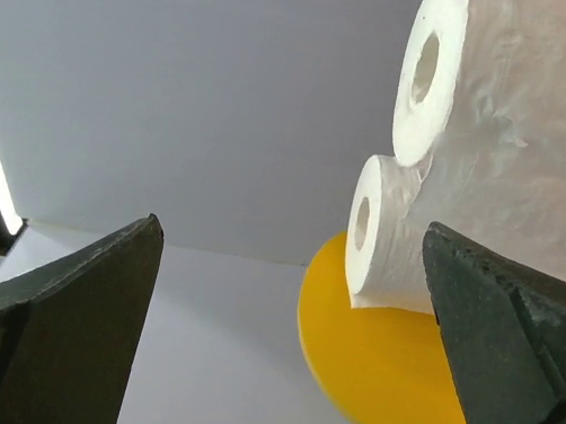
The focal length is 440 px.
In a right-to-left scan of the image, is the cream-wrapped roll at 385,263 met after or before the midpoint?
Before

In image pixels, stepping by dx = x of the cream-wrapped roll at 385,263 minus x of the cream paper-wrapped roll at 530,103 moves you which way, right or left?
Left

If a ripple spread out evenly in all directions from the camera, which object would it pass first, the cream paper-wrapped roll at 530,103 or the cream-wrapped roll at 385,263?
The cream paper-wrapped roll

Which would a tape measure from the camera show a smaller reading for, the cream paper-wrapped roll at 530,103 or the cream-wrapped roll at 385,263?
The cream paper-wrapped roll

